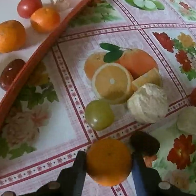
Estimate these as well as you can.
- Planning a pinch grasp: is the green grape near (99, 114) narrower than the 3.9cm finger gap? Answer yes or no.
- yes
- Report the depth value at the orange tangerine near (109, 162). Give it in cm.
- about 10.2cm
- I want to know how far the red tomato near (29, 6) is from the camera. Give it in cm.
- about 13.2cm
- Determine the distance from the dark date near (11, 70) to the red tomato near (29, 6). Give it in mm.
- about 90mm
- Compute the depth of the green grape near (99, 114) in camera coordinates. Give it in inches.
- about 4.9in
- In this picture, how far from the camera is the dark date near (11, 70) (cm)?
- about 10.9cm
